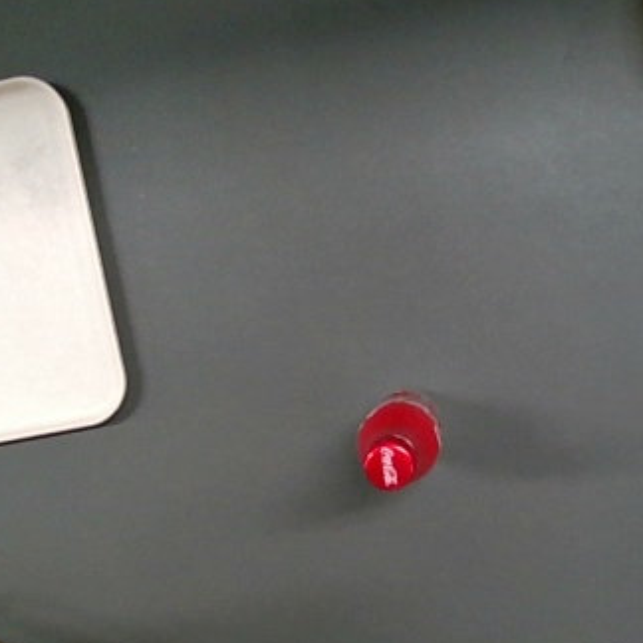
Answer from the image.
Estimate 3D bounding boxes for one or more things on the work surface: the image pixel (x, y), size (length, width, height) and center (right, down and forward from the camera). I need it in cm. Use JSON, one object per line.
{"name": "red bottle", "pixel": [399, 439], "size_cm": [4.5, 3.9, 18.6], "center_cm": [5.2, 7.0, 49.0]}

